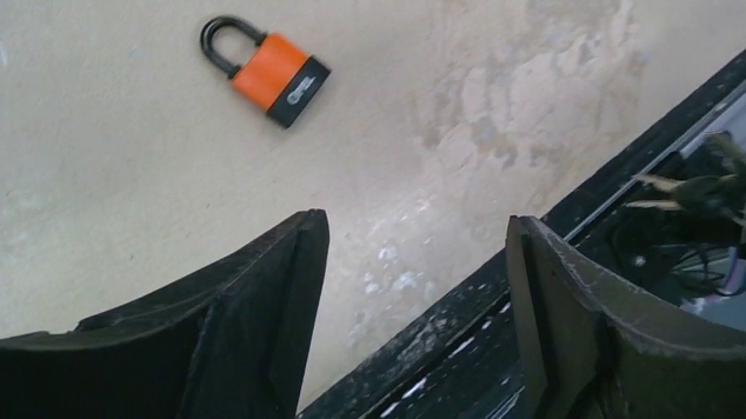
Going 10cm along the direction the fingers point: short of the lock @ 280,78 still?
yes
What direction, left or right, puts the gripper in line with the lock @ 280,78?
left
